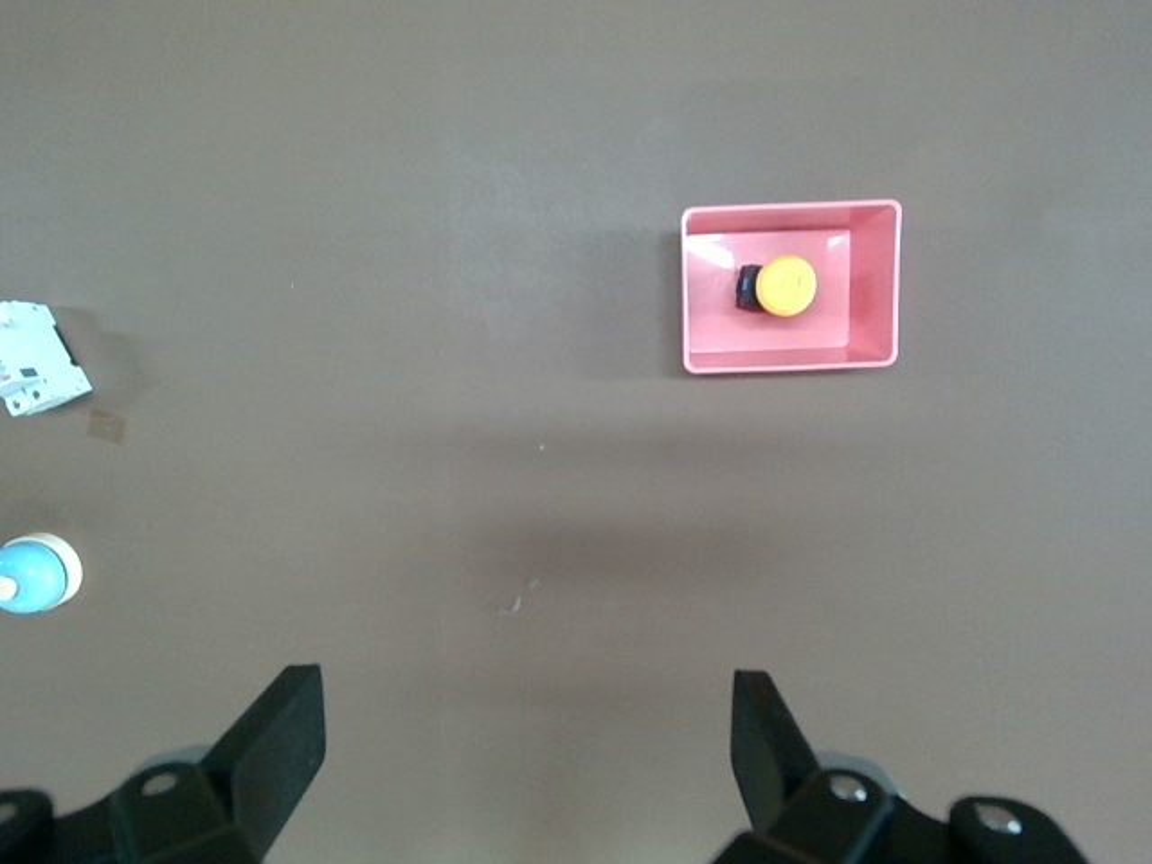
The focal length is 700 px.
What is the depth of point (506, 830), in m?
0.610
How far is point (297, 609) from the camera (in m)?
0.580
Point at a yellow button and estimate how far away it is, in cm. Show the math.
Pixel: (785, 283)
Edges: (756, 286), (816, 286)
Size in pixels = 816 - 756 = 60 px
Physical size ≈ 3.9 cm
Distance = focal length × physical size / size in pixels = 700 × 3.9 / 60 = 45.5 cm
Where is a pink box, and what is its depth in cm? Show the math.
Pixel: (850, 238)
Edges: (682, 291), (898, 283)
Size in pixels = √((898 - 682)² + (291 - 283)²) = 216 px
Physical size ≈ 15.0 cm
Distance = focal length × physical size / size in pixels = 700 × 15.0 / 216 = 48.6 cm
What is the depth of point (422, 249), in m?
0.528
